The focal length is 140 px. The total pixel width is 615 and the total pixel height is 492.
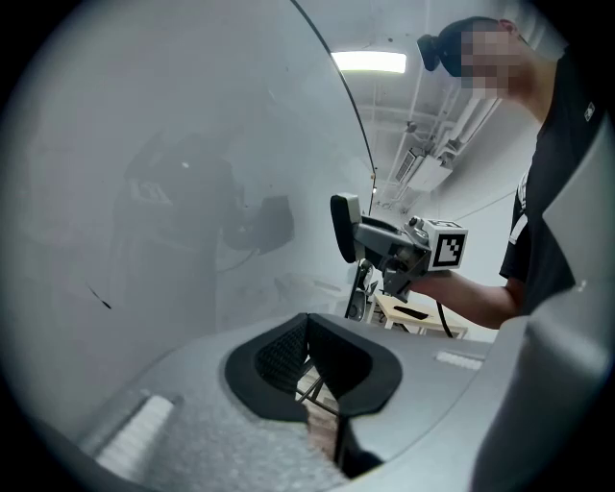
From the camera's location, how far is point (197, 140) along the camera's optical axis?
12.0 centimetres

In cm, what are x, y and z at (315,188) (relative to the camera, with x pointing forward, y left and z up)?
(33.5, -1.8, 13.5)

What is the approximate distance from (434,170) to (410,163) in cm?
47.3

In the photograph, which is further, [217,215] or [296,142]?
[296,142]

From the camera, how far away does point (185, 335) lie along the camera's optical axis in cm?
14.1

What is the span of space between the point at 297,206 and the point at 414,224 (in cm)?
22.7

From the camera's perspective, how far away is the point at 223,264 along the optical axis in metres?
0.182

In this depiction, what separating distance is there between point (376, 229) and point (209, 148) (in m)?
0.245

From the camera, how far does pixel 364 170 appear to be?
69.2 cm

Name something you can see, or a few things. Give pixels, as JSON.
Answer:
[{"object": "sleeve", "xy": [516, 258]}]

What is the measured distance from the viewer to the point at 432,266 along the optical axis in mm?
179

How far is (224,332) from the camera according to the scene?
189 millimetres

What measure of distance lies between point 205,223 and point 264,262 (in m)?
0.119

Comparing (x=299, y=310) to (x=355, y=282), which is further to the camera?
(x=355, y=282)

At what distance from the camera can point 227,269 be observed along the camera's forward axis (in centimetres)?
18.8

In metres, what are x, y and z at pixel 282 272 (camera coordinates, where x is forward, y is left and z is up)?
(0.291, 0.052, -0.057)

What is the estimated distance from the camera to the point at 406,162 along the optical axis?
2165mm

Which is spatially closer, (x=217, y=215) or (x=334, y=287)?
(x=217, y=215)
